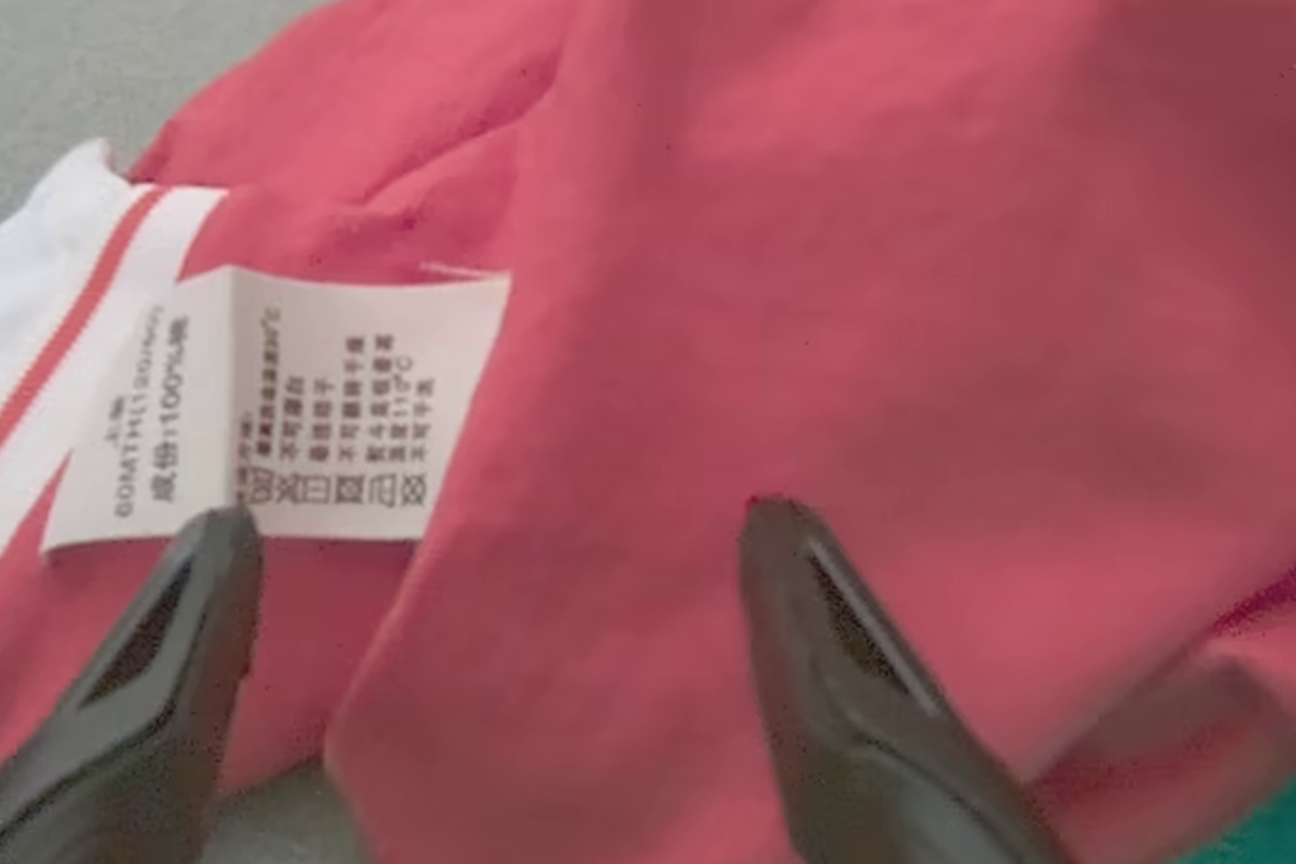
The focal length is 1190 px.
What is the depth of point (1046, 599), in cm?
9.9
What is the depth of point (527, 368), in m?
0.103
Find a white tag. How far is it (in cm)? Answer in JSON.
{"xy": [281, 406], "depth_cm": 11.9}
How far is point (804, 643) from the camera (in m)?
0.087
